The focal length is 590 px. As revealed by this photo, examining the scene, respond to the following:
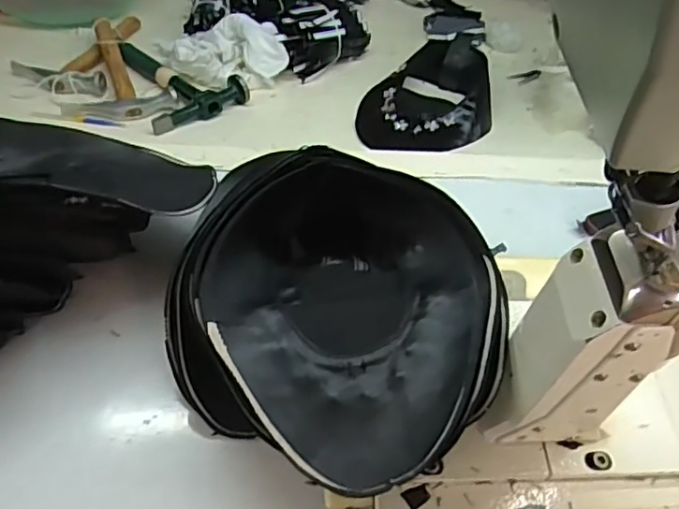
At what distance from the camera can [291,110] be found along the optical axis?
0.822 m

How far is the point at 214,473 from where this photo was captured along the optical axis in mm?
377

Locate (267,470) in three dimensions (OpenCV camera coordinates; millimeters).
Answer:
(-46, 139, 381)

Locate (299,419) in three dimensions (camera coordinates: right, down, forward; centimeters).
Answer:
(-2.4, 9.9, 35.4)

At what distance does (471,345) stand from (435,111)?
1.626ft

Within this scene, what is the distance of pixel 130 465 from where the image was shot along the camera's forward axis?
0.378 m

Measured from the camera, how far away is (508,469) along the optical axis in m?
0.377

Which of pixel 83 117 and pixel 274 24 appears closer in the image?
pixel 83 117

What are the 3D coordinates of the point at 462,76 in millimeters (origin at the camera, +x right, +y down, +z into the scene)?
(177, -257, 848)

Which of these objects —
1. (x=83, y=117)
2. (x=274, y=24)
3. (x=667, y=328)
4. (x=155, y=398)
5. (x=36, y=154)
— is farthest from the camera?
(x=274, y=24)

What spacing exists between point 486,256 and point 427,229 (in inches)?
2.14

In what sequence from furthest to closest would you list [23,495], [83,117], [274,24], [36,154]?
[274,24] → [83,117] → [36,154] → [23,495]

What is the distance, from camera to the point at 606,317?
27.5 cm

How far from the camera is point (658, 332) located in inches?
10.72

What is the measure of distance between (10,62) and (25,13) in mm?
159

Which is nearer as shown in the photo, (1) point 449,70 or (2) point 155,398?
(2) point 155,398

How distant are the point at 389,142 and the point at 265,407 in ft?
1.606

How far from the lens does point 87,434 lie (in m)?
0.390

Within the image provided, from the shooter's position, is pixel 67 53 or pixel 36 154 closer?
pixel 36 154

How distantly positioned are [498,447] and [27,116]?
684mm

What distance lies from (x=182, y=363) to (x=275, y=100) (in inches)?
20.64

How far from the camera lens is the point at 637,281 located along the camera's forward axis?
0.872 feet

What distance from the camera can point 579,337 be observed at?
0.286 metres
